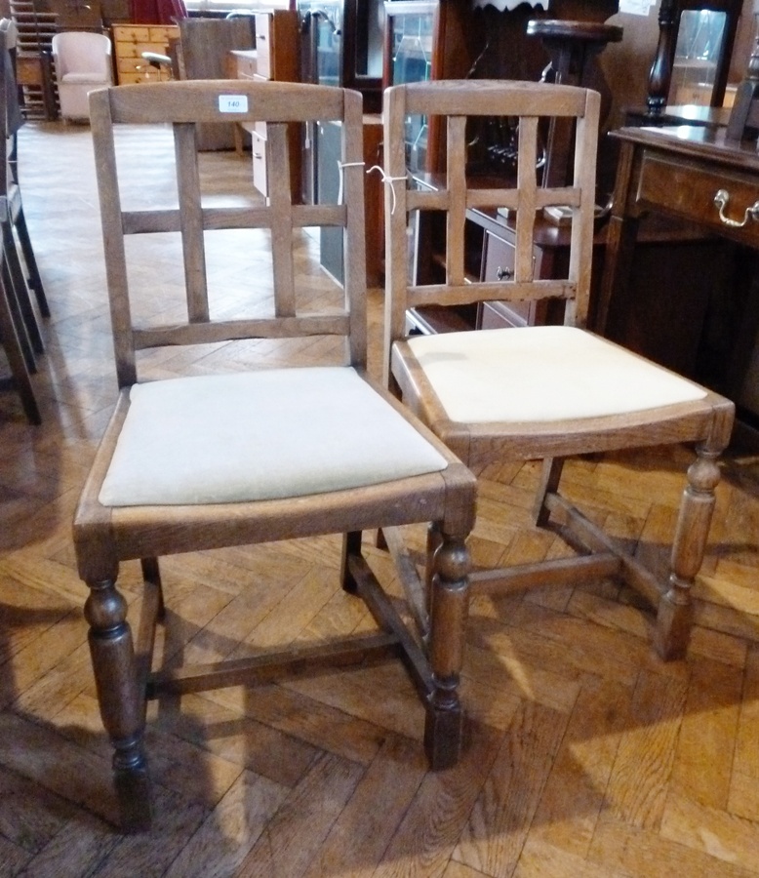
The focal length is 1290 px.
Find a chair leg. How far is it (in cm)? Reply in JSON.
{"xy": [119, 700], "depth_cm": 157.3}
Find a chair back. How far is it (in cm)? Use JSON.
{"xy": [213, 215], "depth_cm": 184.9}
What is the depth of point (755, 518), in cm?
246.8
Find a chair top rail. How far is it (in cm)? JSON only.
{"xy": [224, 108], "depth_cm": 179.3}
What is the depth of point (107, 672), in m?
1.549
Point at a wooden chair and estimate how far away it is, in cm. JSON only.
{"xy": [255, 425], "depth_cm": 165.0}
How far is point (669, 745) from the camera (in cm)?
185.2
